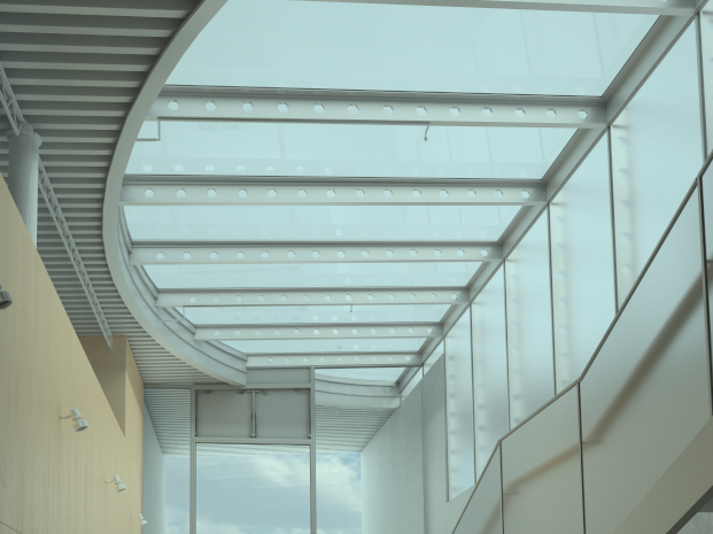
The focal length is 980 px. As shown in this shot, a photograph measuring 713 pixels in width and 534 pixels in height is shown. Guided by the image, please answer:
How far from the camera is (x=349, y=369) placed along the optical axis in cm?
1716

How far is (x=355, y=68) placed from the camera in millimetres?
8755

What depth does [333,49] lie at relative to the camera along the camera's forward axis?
8485 mm

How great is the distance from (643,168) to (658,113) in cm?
44

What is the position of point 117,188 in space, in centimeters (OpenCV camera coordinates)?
(-209, -63, 932)

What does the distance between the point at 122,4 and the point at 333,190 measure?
4052 mm

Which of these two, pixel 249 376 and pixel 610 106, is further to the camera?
pixel 249 376

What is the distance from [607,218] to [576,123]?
0.88 m

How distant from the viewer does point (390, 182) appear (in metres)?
10.8

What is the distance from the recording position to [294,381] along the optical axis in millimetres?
16951

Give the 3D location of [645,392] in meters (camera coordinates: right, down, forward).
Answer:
(1.29, 0.54, 4.33)

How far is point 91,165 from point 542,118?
3.96 meters

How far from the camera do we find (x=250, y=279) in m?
13.4

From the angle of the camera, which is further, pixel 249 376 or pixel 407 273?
pixel 249 376

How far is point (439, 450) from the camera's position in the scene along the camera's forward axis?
50.9 feet

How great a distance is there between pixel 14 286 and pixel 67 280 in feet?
17.1

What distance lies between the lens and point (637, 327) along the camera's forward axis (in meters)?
4.49

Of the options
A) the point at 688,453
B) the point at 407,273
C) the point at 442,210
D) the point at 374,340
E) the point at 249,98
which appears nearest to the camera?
the point at 688,453

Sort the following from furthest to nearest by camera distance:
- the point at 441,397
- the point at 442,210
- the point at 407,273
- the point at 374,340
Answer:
the point at 374,340
the point at 441,397
the point at 407,273
the point at 442,210

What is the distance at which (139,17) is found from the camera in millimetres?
7190

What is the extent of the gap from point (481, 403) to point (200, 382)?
5533 millimetres

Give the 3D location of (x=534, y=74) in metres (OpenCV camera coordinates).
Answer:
(1.53, -1.58, 9.00)

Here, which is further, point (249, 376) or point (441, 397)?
point (249, 376)
